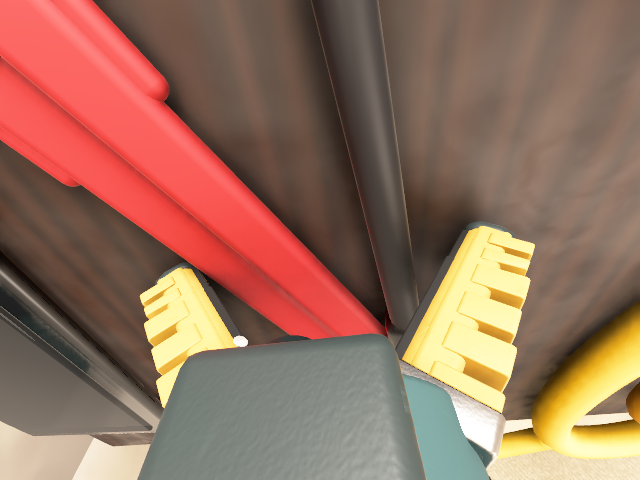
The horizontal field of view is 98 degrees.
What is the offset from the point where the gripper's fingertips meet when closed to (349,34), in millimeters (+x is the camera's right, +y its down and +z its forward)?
(3, -59, -66)

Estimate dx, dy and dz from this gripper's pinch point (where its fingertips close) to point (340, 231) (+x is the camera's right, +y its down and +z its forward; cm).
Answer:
(0.5, -1.6, -0.8)

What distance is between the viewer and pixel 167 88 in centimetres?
8.1

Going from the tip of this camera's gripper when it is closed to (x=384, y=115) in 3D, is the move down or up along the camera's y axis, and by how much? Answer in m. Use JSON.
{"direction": "up", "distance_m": 0.046}

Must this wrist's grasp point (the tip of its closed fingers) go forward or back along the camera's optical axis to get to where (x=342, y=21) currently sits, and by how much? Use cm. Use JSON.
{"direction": "back", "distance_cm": 6.8}

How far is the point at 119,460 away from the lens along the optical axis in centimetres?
127.7

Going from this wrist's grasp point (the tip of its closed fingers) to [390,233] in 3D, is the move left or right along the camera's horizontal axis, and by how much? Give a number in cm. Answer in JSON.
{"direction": "right", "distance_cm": 2.1}

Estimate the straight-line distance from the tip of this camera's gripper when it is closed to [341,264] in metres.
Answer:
0.008

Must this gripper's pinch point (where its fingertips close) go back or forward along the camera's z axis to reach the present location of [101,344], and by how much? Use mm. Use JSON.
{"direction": "forward", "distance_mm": 48}

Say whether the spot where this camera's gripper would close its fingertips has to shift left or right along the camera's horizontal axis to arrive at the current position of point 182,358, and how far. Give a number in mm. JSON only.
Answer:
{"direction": "left", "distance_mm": 47}

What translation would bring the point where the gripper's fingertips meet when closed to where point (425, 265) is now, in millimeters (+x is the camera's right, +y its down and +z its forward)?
(47, 0, 5)

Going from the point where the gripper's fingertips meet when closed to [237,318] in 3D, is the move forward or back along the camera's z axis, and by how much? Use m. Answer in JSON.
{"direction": "forward", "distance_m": 0.031}

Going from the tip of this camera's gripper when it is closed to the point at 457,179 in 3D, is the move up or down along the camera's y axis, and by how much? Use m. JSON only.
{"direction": "up", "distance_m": 0.035}

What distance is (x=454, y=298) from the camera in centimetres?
8.6

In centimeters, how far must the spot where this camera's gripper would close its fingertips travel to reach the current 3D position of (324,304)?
1.8

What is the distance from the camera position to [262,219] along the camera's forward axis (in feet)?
0.338

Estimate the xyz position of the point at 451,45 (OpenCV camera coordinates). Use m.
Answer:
(0.037, -0.055, 0.080)

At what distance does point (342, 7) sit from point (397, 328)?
4.96 inches
